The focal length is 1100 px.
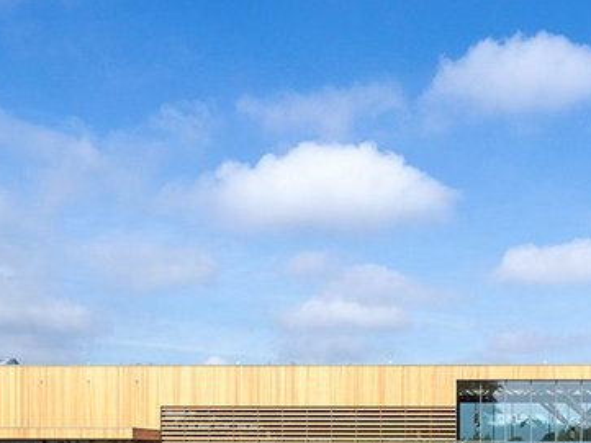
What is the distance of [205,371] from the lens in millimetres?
46988

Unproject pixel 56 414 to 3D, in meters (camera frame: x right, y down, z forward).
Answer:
(-9.98, 8.26, 47.05)

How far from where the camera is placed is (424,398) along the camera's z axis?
45.7 m

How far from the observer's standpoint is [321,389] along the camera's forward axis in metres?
46.3

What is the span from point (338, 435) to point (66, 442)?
1144 centimetres

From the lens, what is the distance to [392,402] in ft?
151

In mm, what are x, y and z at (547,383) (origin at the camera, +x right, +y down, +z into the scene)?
(10605, 6855, 45185)

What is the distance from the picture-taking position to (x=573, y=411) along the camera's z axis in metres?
44.9

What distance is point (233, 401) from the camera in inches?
1841

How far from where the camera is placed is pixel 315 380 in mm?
46427

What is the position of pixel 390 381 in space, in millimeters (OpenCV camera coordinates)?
(4051, 6847, 46017)

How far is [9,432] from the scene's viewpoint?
4451 cm

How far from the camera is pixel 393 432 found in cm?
4596
